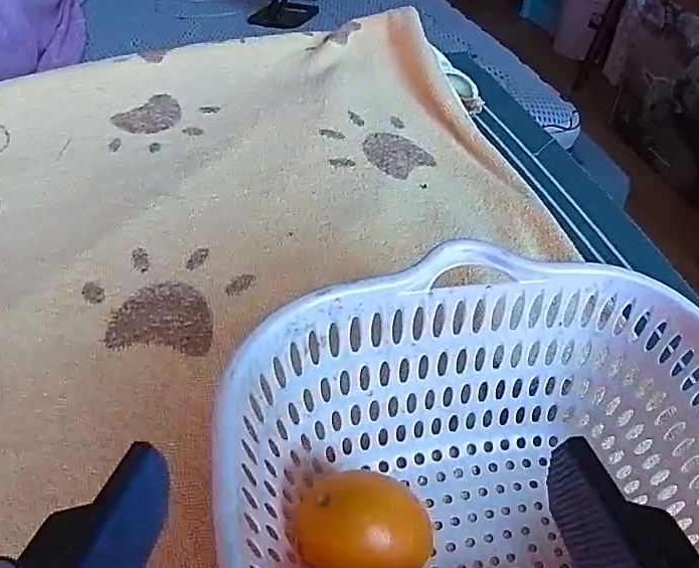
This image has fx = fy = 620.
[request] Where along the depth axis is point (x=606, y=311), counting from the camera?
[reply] Around 8.1 inches
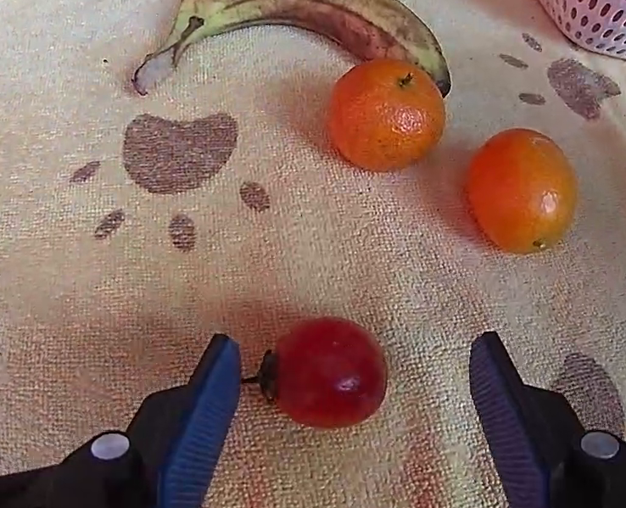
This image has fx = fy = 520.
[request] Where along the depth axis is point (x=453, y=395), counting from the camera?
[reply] Around 5.5 inches
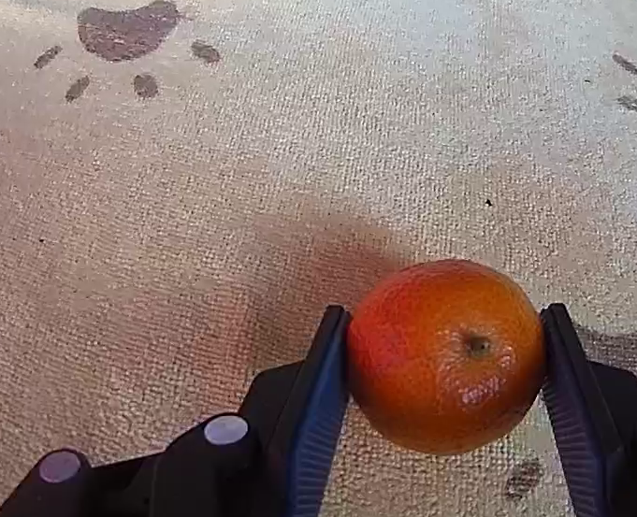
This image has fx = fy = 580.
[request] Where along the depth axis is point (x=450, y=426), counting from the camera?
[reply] Around 3.9 inches
